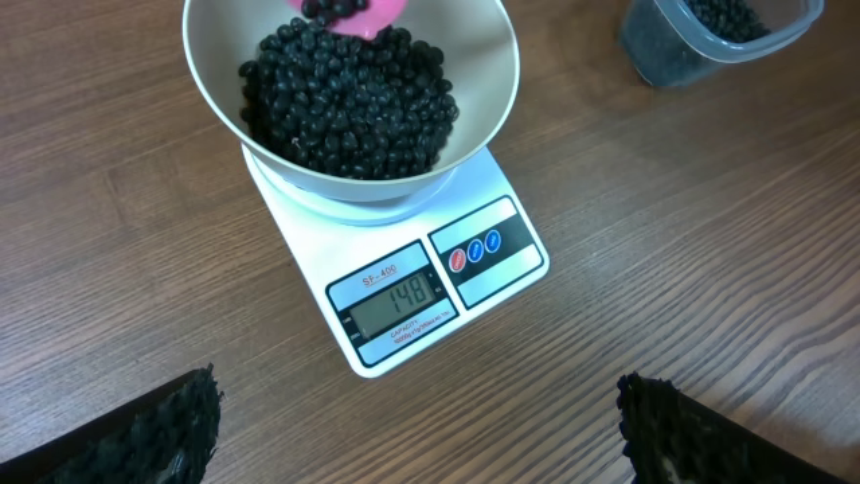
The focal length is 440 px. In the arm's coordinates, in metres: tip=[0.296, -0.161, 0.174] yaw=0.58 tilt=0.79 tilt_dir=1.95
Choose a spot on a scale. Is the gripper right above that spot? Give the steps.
Scale: pixel (413, 261)
Spot straight below the gripper: (373, 389)
Offset right in the picture ≈ 0.020 m
Offset up in the picture ≈ 0.076 m
Picture right, in the arm's axes = (cos(yaw), sin(yaw)) = (cos(0.58), sin(0.58)) = (0.836, 0.548)
Picture up, in the arm's axes = (-sin(yaw), cos(yaw)) = (-0.548, 0.836)
Move = offset right × picture right + offset up × picture up = 0.020 × (0.836, 0.548) + 0.076 × (-0.548, 0.836) = (-0.025, 0.074) m
Target = tip + move = (0.296, -0.161) + (-0.025, 0.074) = (0.271, -0.087) m
Distance to move = √((-0.025)² + 0.074²) = 0.078 m
Lined up (within 0.02 m)? 0.078 ≥ 0.02, so no
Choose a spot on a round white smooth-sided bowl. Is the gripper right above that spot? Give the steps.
Round white smooth-sided bowl: pixel (466, 27)
Spot straight below the gripper: (373, 389)
Offset right in the picture ≈ 0.043 m
Offset up in the picture ≈ 0.213 m
Picture right, in the arm's axes = (cos(yaw), sin(yaw)) = (cos(0.58), sin(0.58)) = (0.836, 0.548)
Picture up, in the arm's axes = (-sin(yaw), cos(yaw)) = (-0.548, 0.836)
Move = offset right × picture right + offset up × picture up = 0.043 × (0.836, 0.548) + 0.213 × (-0.548, 0.836) = (-0.081, 0.202) m
Target = tip + move = (0.296, -0.161) + (-0.081, 0.202) = (0.215, 0.041) m
Distance to move = √((-0.081)² + 0.202²) = 0.218 m
Lined up (within 0.02 m)? 0.218 ≥ 0.02, so no
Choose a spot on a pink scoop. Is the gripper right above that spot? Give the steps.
Pink scoop: pixel (366, 20)
Spot straight below the gripper: (373, 389)
Offset right in the picture ≈ -0.019 m
Offset up in the picture ≈ 0.167 m
Picture right, in the arm's axes = (cos(yaw), sin(yaw)) = (cos(0.58), sin(0.58)) = (0.836, 0.548)
Picture up, in the arm's axes = (-sin(yaw), cos(yaw)) = (-0.548, 0.836)
Move = offset right × picture right + offset up × picture up = -0.019 × (0.836, 0.548) + 0.167 × (-0.548, 0.836) = (-0.107, 0.129) m
Target = tip + move = (0.296, -0.161) + (-0.107, 0.129) = (0.189, -0.032) m
Distance to move = √((-0.107)² + 0.129²) = 0.168 m
Lined up (within 0.02 m)? 0.168 ≥ 0.02, so no
